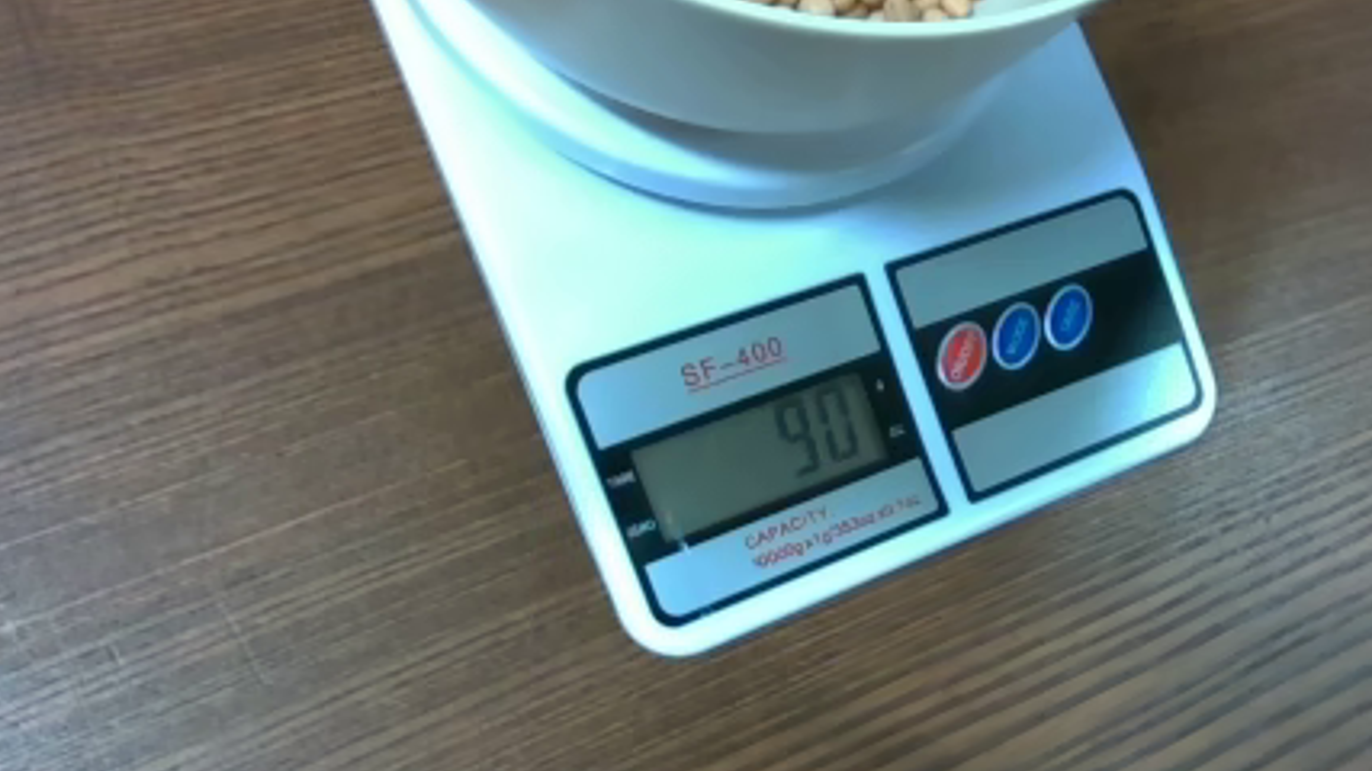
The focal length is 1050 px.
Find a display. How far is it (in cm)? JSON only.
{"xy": [727, 470], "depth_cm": 21.4}
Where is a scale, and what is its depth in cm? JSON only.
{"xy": [856, 342], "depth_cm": 22.4}
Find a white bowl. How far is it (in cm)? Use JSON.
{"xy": [727, 62], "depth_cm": 15.1}
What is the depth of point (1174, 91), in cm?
28.0
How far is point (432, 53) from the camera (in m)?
0.206
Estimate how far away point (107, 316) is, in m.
0.204
